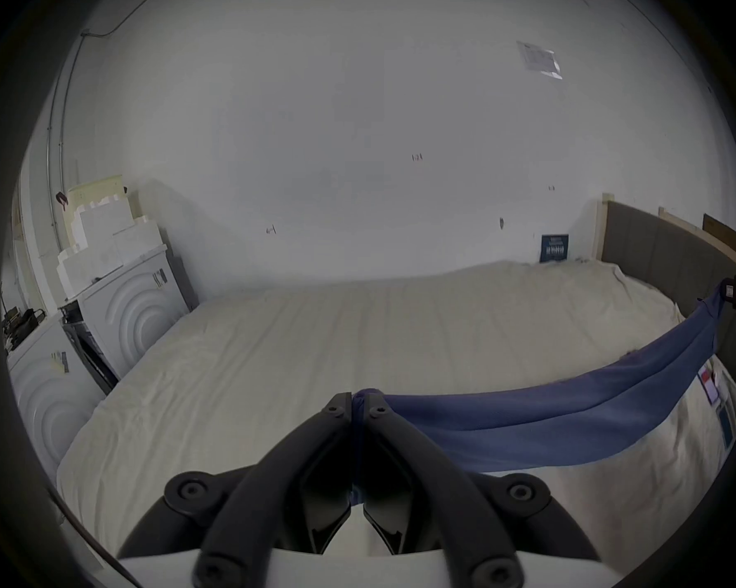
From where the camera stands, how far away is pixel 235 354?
58.2 centimetres

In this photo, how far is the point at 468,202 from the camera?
829mm

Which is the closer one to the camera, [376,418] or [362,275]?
[376,418]

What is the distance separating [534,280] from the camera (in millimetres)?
715

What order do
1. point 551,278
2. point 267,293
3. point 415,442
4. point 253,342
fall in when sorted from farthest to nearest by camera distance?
point 267,293 → point 551,278 → point 253,342 → point 415,442

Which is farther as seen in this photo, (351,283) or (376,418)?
(351,283)

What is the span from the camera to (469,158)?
2.456ft

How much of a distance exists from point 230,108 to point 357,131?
58.1cm

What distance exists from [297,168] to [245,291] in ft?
2.03

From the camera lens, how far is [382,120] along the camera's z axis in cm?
70.8

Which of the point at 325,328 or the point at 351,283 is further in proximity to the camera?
the point at 351,283

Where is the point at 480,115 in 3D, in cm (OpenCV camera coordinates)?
(43.9, -68.1, 66.0)

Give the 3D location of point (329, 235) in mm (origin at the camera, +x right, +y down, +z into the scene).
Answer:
(-157, -243, 931)

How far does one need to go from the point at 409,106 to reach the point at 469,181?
1.199 ft

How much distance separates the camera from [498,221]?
85.0 cm

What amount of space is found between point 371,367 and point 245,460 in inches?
12.63

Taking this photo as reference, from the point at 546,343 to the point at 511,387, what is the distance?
0.18 m

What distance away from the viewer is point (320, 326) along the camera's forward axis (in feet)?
2.21

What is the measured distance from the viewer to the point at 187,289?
1109 millimetres

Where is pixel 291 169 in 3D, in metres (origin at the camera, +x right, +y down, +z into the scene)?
(-0.302, -0.497, 0.812)

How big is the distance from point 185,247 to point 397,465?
4.571 ft

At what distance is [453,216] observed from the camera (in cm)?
86.1

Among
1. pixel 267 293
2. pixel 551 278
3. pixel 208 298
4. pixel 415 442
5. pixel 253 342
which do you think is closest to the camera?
pixel 415 442
